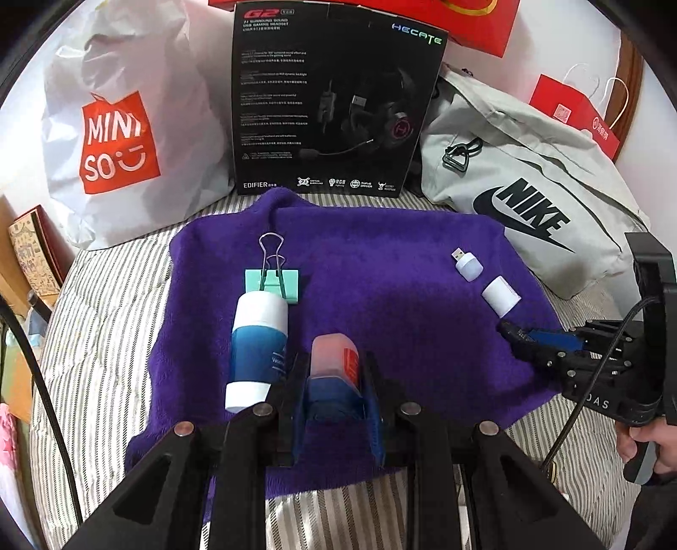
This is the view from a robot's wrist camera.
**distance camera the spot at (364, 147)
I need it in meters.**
0.259 meters

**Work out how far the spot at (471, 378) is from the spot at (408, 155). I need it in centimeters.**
25.3 centimeters

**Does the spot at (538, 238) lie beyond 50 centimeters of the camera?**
No

